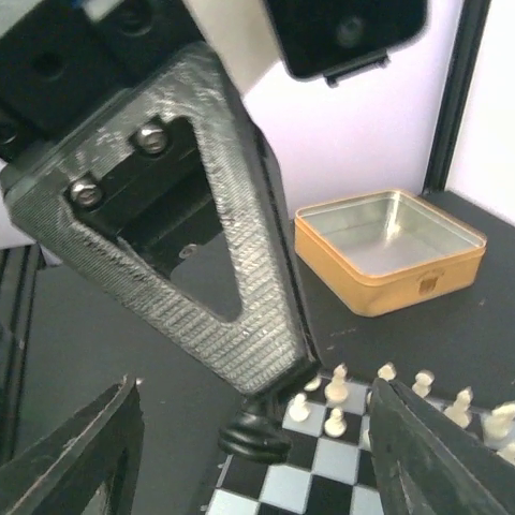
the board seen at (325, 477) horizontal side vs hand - Right.
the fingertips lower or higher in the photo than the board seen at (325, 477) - Higher.
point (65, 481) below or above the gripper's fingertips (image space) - Below.
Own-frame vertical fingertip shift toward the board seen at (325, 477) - Down.
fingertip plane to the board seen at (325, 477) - 0.137 m.
